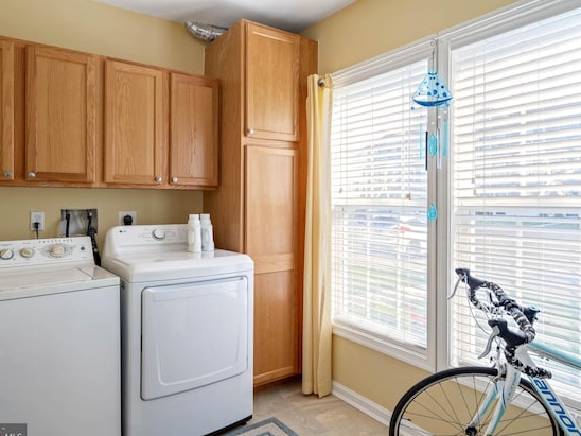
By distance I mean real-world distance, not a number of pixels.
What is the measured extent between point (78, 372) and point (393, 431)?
1.45 m

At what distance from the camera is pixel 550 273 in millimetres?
1616

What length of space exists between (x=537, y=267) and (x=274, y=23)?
2.35m

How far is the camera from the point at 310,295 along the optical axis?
2657mm

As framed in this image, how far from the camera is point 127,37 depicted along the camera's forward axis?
2679mm

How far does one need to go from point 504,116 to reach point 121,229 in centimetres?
221

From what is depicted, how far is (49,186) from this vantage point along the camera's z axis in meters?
2.20

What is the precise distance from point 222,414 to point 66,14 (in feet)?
8.55

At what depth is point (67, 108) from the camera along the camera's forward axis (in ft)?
7.18

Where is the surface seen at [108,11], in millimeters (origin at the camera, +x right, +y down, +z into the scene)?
(-1202, -1366, 2604)

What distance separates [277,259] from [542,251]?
154 centimetres

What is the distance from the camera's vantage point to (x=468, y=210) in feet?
6.30

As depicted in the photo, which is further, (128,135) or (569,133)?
(128,135)

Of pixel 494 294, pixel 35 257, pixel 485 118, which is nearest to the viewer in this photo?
pixel 494 294

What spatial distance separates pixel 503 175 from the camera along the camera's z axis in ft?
5.78

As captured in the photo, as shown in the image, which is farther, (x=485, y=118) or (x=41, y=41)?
(x=41, y=41)

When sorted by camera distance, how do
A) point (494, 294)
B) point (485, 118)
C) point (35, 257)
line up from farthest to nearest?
point (35, 257)
point (485, 118)
point (494, 294)

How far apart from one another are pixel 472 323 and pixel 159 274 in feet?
5.17

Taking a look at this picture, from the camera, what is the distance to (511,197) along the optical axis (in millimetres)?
1742

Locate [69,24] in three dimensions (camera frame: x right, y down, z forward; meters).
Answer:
(-1.39, -1.21, 2.47)

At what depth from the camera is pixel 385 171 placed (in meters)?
2.34

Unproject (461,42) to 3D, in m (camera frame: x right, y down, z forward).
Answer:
(0.84, -0.85, 1.91)

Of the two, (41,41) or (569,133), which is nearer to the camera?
(569,133)
